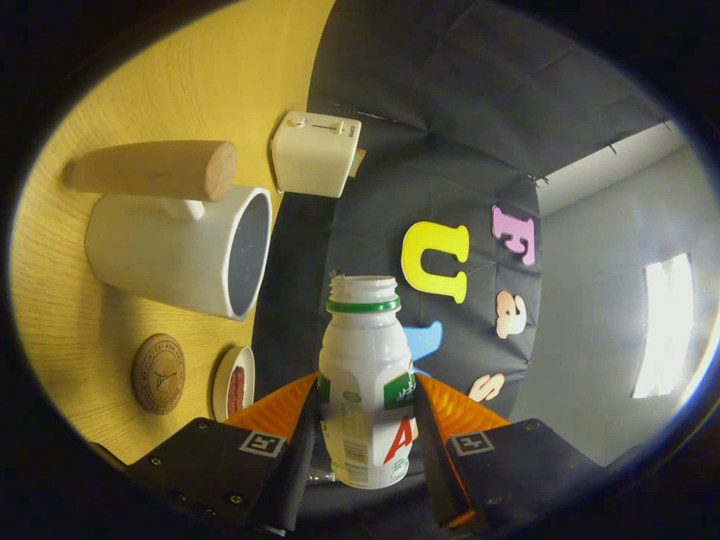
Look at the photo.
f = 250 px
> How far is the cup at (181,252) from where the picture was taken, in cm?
7.1 cm.
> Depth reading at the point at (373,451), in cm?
9.8 cm.
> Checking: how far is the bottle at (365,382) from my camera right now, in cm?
10.1 cm.
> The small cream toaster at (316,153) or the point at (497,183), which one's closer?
The small cream toaster at (316,153).
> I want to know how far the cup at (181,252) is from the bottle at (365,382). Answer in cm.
9.8 cm.
